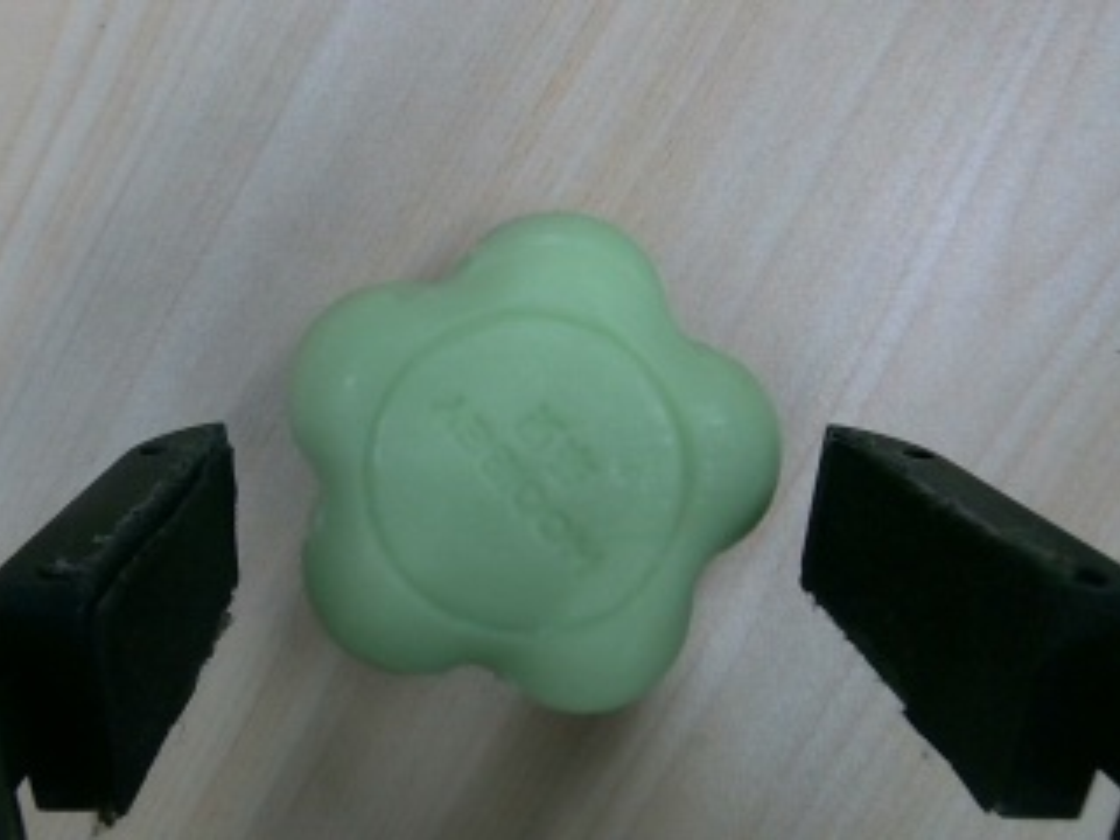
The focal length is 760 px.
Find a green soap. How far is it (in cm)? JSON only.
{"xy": [540, 442], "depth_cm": 9.1}
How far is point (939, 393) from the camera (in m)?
0.123
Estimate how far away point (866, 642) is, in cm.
8.6
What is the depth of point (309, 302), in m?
0.127
